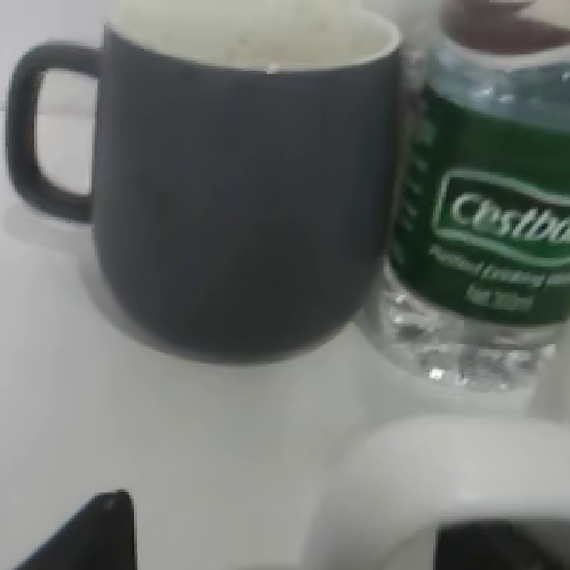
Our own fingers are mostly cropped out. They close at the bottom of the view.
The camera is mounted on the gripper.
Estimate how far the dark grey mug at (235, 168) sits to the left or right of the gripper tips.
Left 1.1 centimeters.
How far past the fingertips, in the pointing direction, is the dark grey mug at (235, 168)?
8.3 centimeters.
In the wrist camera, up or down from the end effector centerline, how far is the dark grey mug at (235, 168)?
Up 4.7 centimeters.
